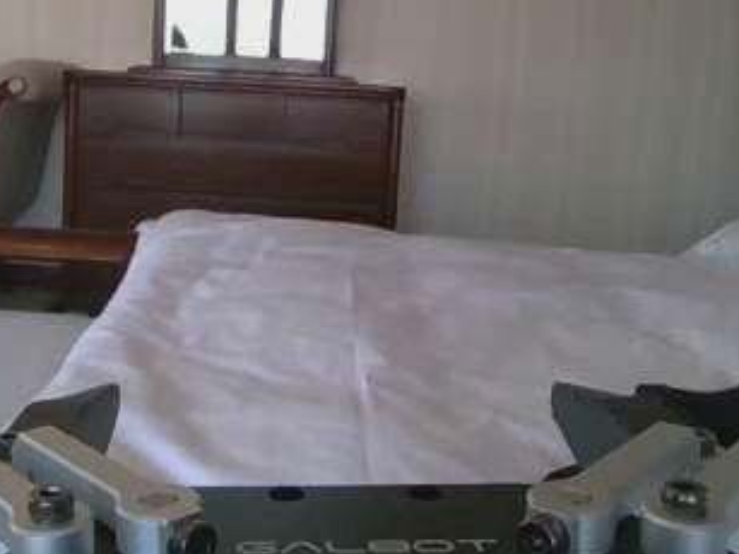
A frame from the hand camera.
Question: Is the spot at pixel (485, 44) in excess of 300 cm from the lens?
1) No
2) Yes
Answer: 2)

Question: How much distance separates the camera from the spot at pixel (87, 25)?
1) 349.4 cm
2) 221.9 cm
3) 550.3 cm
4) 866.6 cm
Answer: 1)

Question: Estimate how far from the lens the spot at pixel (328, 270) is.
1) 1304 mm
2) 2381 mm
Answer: 1)

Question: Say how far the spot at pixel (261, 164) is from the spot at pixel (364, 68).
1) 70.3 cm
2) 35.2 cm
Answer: 1)

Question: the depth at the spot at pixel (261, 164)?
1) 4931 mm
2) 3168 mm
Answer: 2)

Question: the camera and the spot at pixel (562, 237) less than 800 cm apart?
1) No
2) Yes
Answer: 2)

